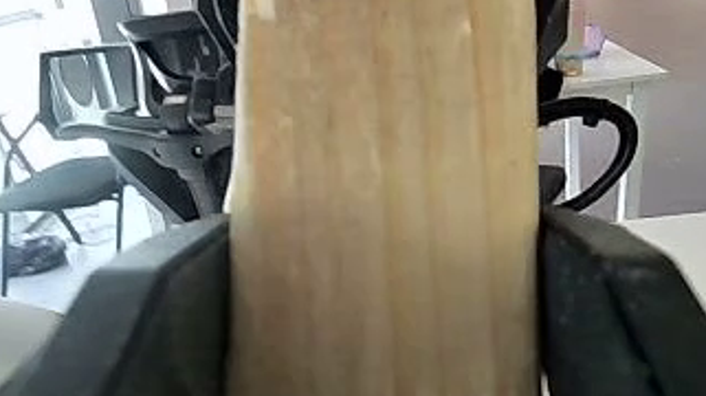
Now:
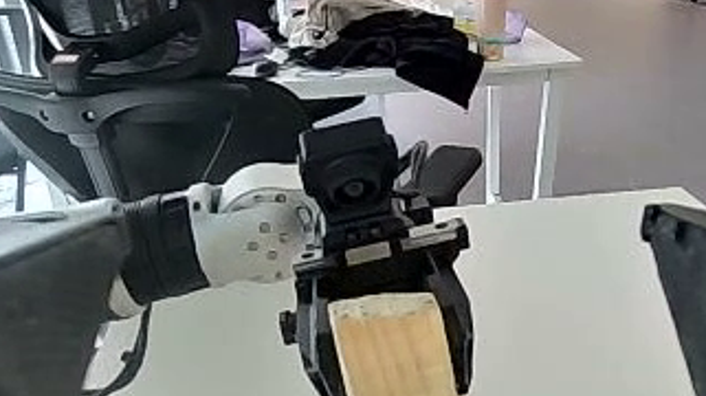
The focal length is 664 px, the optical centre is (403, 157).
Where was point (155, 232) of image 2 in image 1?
hidden
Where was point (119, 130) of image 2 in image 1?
[222, 164]
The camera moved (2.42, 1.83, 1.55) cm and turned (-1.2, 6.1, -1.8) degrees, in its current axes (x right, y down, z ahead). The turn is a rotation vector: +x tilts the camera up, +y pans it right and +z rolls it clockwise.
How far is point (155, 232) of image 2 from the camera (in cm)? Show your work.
In image 1: hidden, so can't triangulate
Depth ≈ 36.0 cm
